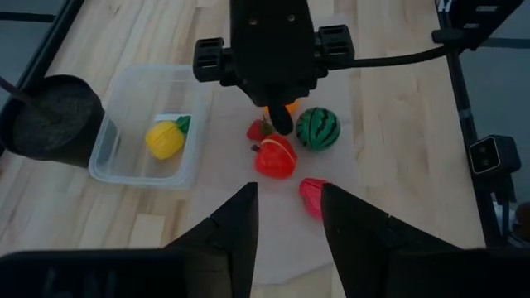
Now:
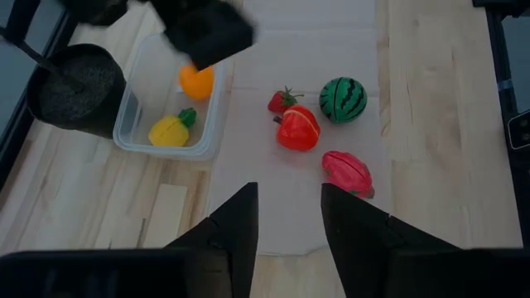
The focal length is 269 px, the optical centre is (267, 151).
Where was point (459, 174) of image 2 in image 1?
[429, 198]
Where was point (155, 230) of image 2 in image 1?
hidden
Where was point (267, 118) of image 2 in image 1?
[244, 147]
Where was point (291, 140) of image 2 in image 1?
[268, 168]
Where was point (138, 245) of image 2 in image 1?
hidden
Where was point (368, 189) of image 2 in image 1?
hidden
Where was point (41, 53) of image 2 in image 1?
[16, 84]
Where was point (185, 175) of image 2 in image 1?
[163, 205]
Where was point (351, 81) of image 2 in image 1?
[325, 111]
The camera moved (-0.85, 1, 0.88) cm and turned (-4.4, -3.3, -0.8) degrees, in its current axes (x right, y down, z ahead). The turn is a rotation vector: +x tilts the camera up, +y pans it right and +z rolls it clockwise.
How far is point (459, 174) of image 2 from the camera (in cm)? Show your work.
Same point in image 1: (429, 198)
Lens distortion: small
Without the rotation = (429, 198) rotated by (4.4, 3.3, 0.8) degrees = (448, 181)
Disparity in x = 448 - 459 = -11 px
Pixels from centre = 448 - 267 = 181 px
Depth = (focal length × move right - pixels from centre × move ahead) / disparity = (269 × (-0.85) - 181 × 0.88) / (-11) = (-228.65 - 159.28) / (-11) = -387.93 / (-11) = 35.3 cm
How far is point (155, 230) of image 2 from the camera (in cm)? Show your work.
Same point in image 1: hidden, so can't triangulate
Depth by eye ≈ 37.0 cm
